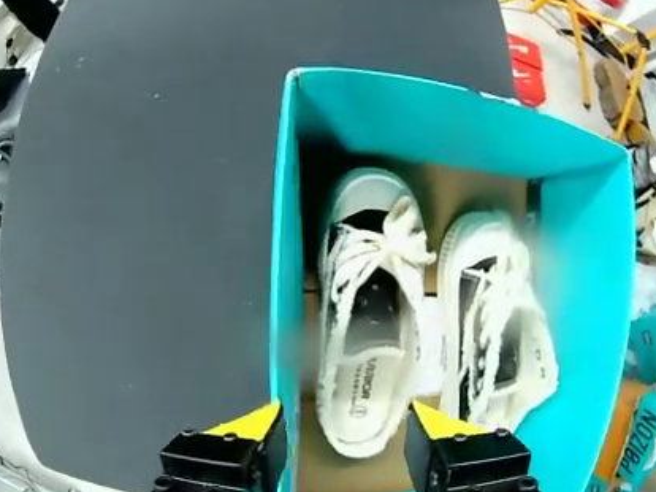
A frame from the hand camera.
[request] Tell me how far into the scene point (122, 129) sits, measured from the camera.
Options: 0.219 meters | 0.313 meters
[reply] 0.313 meters
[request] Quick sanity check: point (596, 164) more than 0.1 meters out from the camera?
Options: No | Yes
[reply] Yes
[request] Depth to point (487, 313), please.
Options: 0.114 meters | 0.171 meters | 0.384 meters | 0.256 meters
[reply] 0.256 meters
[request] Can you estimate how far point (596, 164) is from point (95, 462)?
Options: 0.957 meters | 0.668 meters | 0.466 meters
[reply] 0.668 meters
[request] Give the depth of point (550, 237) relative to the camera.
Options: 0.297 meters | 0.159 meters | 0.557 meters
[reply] 0.297 meters
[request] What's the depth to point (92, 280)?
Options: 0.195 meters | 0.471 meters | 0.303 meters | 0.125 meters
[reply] 0.303 meters
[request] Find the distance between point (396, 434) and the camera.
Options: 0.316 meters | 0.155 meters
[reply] 0.316 meters
